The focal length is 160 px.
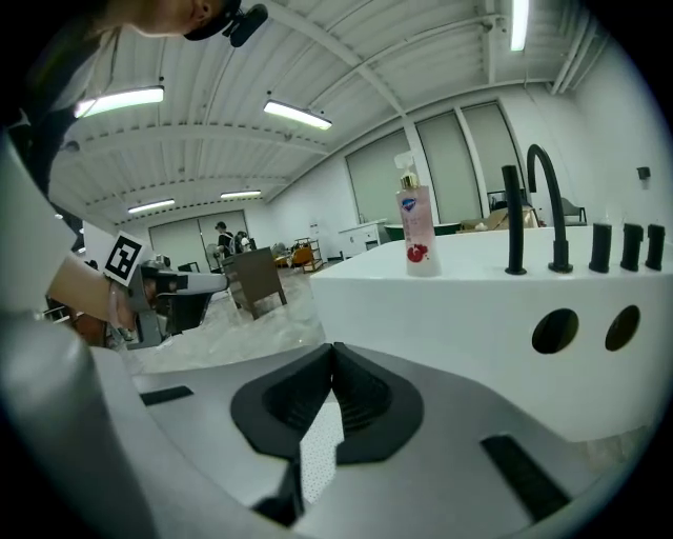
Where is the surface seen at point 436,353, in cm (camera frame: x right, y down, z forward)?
(26.9, 22.7, 34.5)

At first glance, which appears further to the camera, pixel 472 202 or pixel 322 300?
pixel 472 202

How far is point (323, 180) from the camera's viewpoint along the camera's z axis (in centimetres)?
423.8

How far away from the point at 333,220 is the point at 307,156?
77.97 inches

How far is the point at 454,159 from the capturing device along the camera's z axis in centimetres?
220.9

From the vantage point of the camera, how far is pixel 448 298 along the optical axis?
30.2 centimetres

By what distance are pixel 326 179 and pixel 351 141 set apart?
123.1 cm

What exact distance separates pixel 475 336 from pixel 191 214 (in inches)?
262.90

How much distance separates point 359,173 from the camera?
11.667 feet

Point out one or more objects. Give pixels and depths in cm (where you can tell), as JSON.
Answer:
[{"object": "mat", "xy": [314, 452]}, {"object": "bathtub", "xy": [462, 304], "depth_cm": 28.4}]

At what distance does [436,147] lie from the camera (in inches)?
91.75

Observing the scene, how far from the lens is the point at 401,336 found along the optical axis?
40.9 cm

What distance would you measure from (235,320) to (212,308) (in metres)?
1.192

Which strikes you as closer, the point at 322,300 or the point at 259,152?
the point at 322,300

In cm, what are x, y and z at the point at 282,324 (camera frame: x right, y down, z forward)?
(-52.0, 58.6, 150.7)

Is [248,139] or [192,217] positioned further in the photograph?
[192,217]

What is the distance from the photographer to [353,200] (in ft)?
12.544

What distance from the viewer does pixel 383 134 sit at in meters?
2.795
